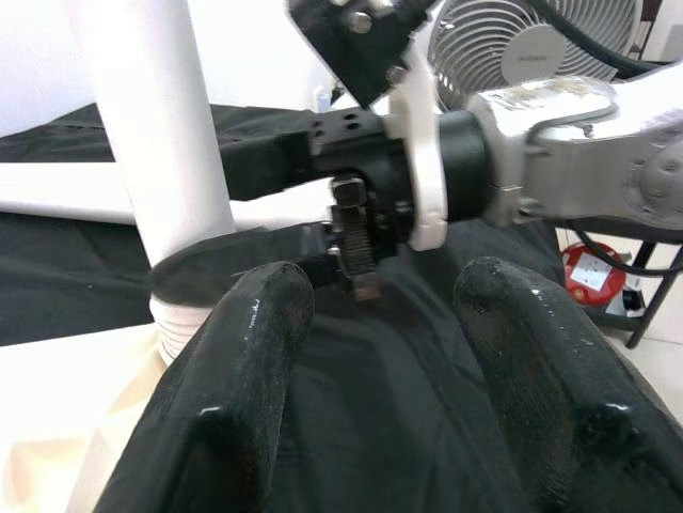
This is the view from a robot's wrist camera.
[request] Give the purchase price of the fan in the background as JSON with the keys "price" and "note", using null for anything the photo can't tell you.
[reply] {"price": null, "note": "The photo doesn't show what the fan cost."}
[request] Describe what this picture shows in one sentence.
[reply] A robot arm with a dark two-fingered gripper reaches across a surface covered in black cloth, seen past two black gripper fingers in the foreground.
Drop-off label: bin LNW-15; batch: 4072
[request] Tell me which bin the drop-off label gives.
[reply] Bin LNW-15
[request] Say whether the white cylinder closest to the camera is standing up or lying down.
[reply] It is standing up, with a slight tilt.
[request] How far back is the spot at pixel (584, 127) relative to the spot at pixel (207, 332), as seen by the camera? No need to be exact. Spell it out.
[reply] nine centimetres
